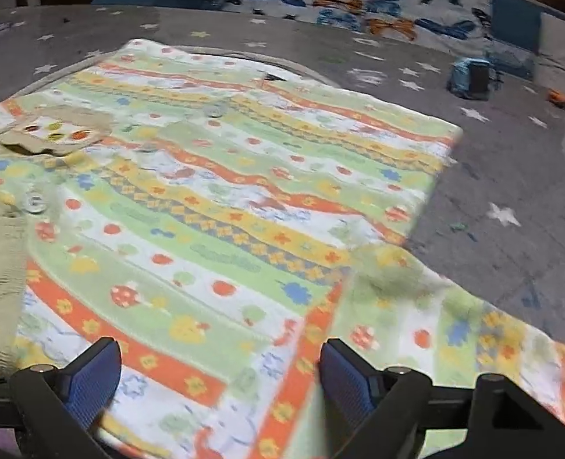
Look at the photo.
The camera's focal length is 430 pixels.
What's the camera's distance to the spot at pixel x=396, y=356?

168 millimeters.

What's the camera's distance to the spot at pixel x=358, y=114?

335 millimeters.

What's the camera's distance to the spot at pixel x=3, y=18?

568 millimeters.

What's the camera's distance to the spot at pixel x=314, y=343?

166 millimeters.

What's the camera's distance to the spot at pixel x=178, y=343?

158 millimeters.

What's the camera's distance to the spot at pixel x=240, y=32?

495 millimeters.

